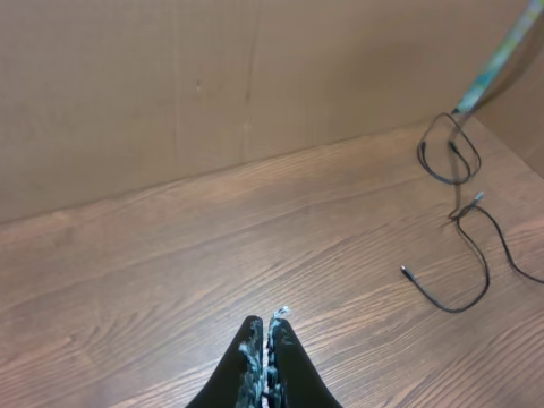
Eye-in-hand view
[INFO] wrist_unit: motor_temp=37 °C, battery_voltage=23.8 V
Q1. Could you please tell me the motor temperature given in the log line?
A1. It is 37 °C.

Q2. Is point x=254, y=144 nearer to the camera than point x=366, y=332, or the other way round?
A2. Point x=366, y=332

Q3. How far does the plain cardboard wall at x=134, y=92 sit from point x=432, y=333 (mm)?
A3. 661 millimeters

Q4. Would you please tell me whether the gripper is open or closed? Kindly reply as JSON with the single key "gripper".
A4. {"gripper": "closed"}

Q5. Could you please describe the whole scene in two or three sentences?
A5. A wood-grain surface is bordered by plain brown walls that look like cardboard. A thin black cable lies in loose loops on the right, with a blurry teal and white strip above it in the upper corner. Dark gripper fingers with pale, worn-looking marks reach in from the bottom edge.

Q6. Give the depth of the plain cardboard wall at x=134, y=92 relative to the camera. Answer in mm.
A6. 594 millimeters

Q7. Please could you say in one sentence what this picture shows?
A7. The picture shows a thin black cable on a wood-grain surface beside brown walls, with the dark fingers of a gripper at the bottom.

